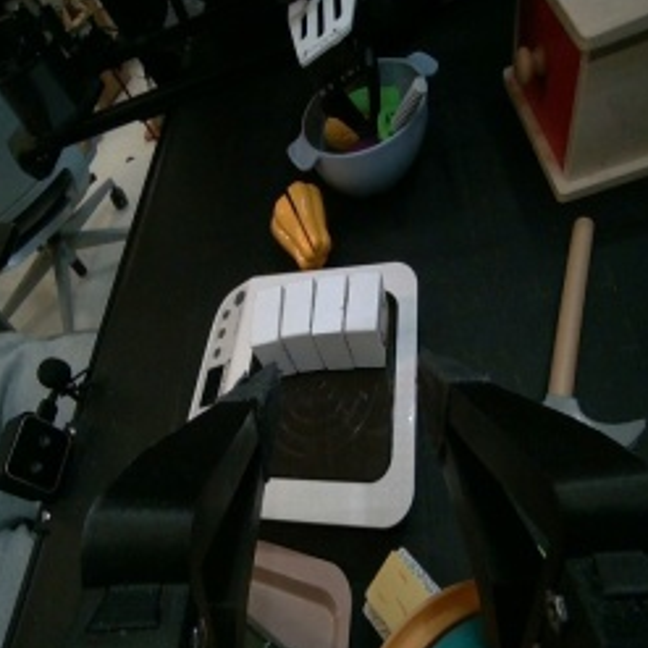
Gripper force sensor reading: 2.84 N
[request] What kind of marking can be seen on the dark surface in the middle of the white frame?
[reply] It has faint curved rings, like the circles on a stove burner.
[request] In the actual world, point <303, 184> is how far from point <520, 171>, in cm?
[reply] 20.0 cm
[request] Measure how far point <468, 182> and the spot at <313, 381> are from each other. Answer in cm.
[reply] 20.1 cm
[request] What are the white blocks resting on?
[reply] The white blocks are resting on a white-framed toy cooktop with a dark surface.
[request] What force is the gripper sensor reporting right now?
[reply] The gripper force sensor is reporting 2.84 N.
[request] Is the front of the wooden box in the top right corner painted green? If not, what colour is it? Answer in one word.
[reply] Red
